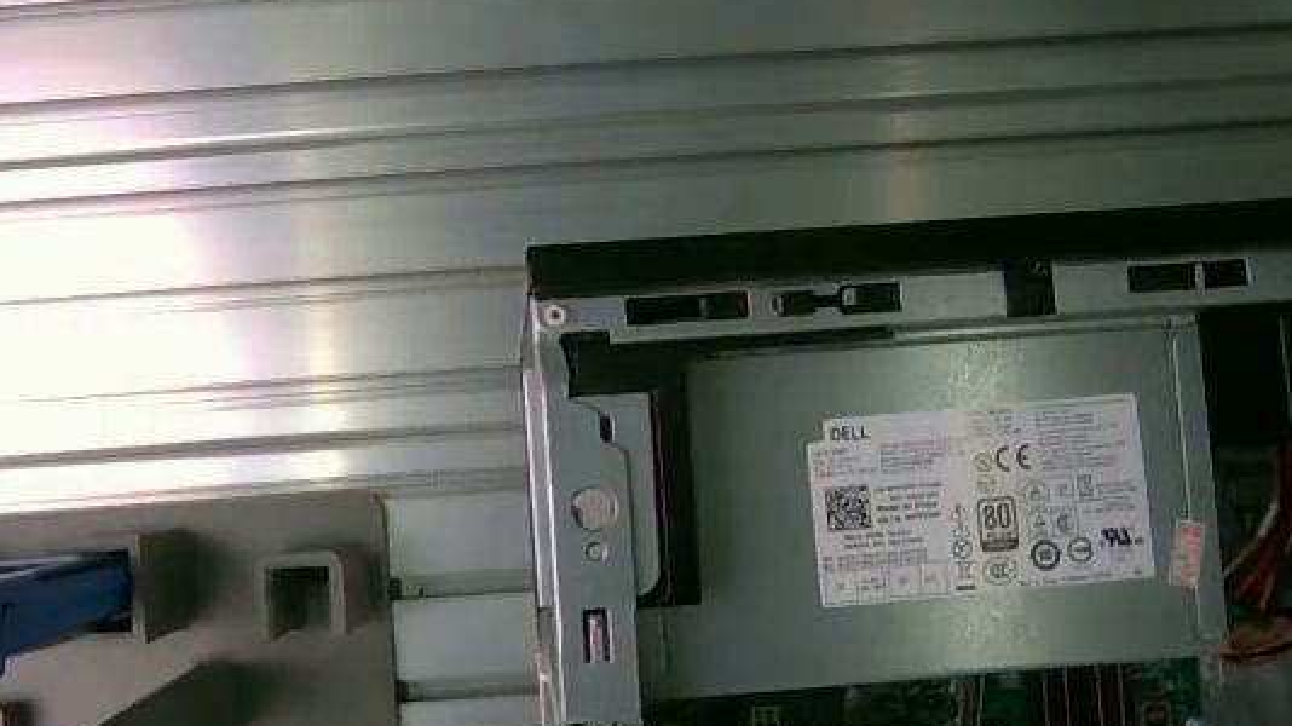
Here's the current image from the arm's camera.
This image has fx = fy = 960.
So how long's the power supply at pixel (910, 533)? 12.0 cm
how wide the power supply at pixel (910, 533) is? 7.8 cm
